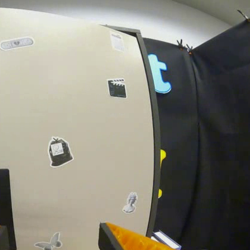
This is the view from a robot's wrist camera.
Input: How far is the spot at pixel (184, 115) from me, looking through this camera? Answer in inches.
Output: 44.7 in, roughly.
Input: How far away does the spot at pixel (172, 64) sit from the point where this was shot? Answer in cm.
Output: 117.6 cm.
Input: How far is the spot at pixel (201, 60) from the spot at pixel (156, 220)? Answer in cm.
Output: roughly 114.8 cm
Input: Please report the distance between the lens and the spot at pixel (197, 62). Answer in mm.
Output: It's 1202 mm away.
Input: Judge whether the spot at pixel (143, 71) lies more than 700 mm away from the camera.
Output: No
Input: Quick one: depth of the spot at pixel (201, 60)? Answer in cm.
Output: Approximately 117.3 cm.
